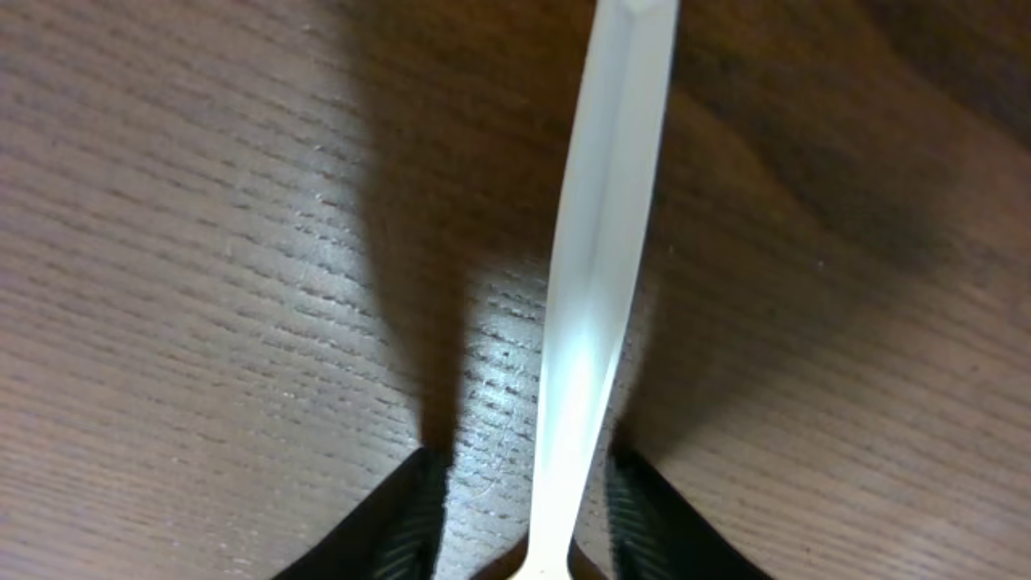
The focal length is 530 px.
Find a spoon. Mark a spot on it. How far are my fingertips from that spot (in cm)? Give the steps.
Where the fingertips would meet: pixel (514, 476), depth ≈ 9.5 cm
Spoon: pixel (621, 105), depth ≈ 6.3 cm
Ahead = object depth − fingertip depth = 6.3 − 9.5 = -3.2 cm
Right of the fingertips ≈ 1.3 cm
Down from the fingertips ≈ -5.6 cm
Straight-line distance = √(ahead² + right² + down²) = √((-3.2)² + 1.3² + (-5.6)²) = 6.6 cm
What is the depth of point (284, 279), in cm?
7.9
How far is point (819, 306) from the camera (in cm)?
7.7
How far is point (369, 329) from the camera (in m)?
0.08
